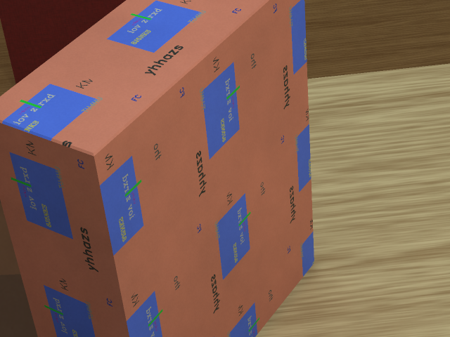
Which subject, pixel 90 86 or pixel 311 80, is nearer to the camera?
pixel 90 86

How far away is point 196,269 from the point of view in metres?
0.502

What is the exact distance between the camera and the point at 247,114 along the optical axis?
50.0cm

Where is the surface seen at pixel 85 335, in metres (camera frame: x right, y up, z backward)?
(-0.064, -0.076, -0.488)

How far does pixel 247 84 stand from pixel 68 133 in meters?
0.106

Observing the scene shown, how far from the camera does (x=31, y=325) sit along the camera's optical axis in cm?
60.4

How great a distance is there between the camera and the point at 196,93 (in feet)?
1.495

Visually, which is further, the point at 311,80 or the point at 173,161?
the point at 311,80

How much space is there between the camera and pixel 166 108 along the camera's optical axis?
439 mm

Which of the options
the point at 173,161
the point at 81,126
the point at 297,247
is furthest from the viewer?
the point at 297,247

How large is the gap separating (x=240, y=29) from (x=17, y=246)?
138 mm

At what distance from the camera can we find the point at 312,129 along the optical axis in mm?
730

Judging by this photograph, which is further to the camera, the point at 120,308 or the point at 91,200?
the point at 120,308

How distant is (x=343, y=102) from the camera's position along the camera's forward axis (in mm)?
751

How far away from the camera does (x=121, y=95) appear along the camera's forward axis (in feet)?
1.425

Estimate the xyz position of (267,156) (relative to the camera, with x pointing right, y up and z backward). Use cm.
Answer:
(2.1, 0.6, -53.1)

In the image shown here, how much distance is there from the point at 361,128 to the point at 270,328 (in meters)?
0.191

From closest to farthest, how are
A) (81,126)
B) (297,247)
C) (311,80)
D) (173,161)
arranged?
(81,126)
(173,161)
(297,247)
(311,80)

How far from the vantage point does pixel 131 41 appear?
1.529 feet

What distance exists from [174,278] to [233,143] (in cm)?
6.8

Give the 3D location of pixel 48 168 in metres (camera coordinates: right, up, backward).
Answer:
(-0.070, 0.000, -0.426)

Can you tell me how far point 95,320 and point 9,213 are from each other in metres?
0.061

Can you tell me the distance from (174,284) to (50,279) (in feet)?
0.185
